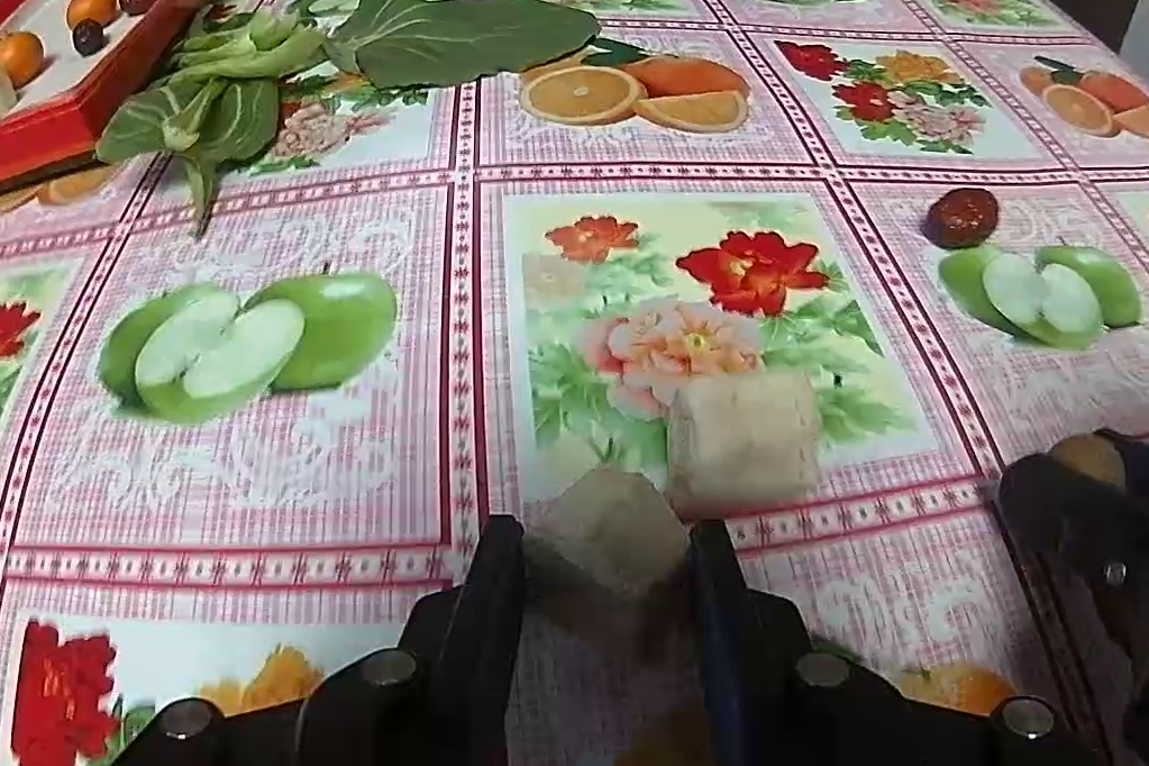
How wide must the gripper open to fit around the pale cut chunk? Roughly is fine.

roughly 29 millimeters

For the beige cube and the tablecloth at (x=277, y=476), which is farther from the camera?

the tablecloth

